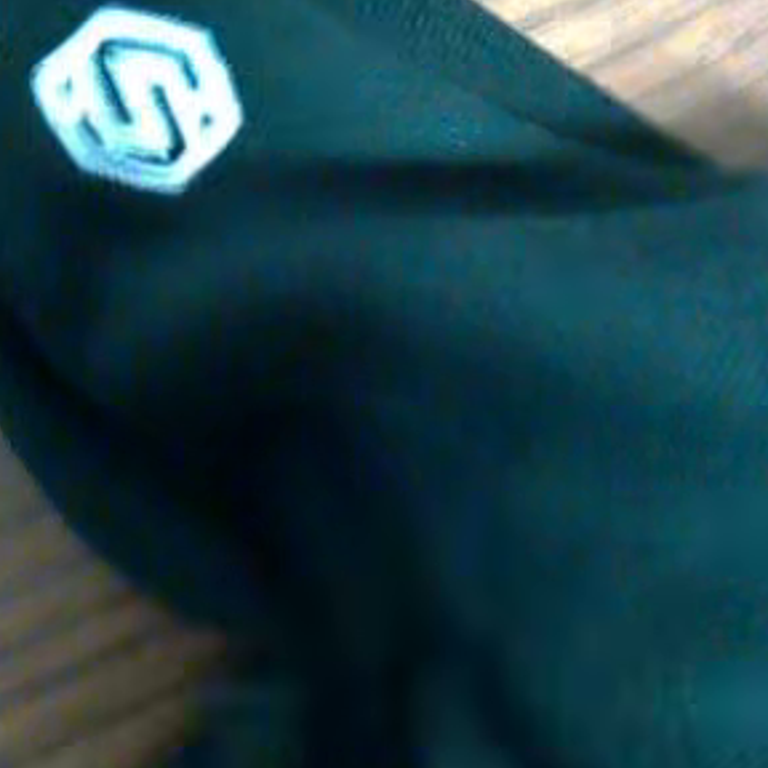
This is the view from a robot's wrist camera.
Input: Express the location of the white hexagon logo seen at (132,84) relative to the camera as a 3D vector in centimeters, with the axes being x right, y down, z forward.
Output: (-2.5, -3.2, 9.6)
